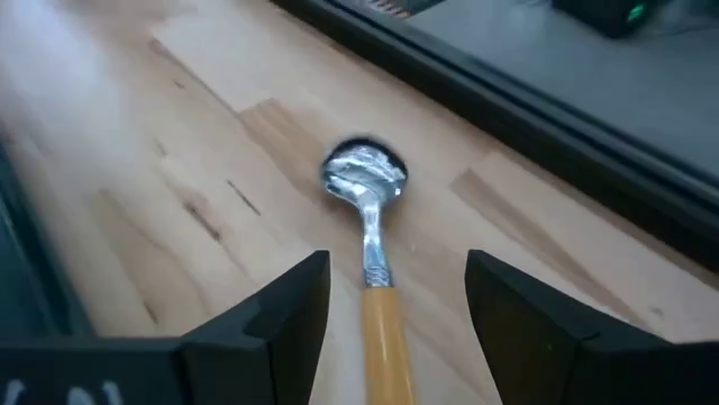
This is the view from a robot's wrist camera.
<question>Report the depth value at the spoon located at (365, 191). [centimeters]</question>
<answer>18.1 centimeters</answer>
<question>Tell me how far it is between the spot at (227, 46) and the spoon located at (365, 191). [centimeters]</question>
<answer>20.3 centimeters</answer>
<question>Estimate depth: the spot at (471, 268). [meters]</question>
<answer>0.098 meters</answer>
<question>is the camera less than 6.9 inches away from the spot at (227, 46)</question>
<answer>no</answer>
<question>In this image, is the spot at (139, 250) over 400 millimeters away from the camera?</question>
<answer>no</answer>
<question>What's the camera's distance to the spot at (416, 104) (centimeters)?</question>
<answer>25.0 centimeters</answer>
